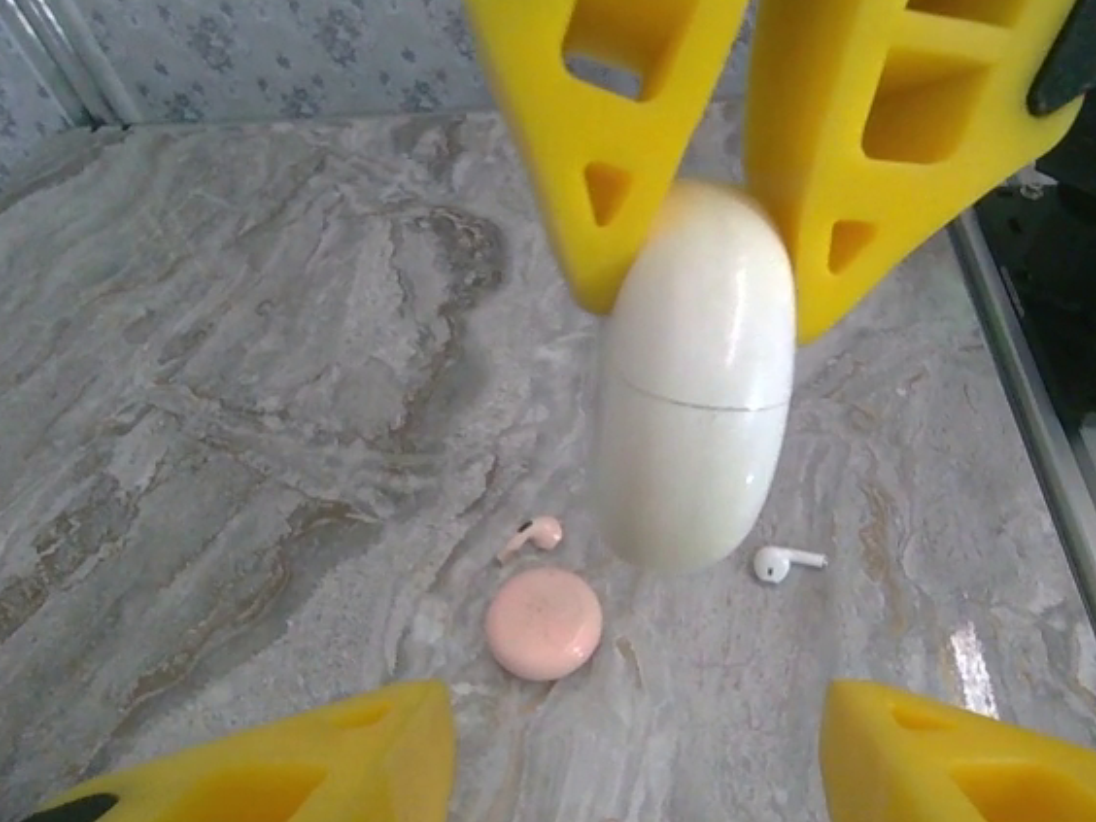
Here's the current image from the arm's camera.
Looking at the round pink disc, how wide is it (inches)? Answer: 1.9
Where along the depth axis is the pinkish earbud at (545, 533), counting from the camera (inches)? Answer: 14.0
How much distance separates the camera from the round pink disc (inches)? Answer: 12.5
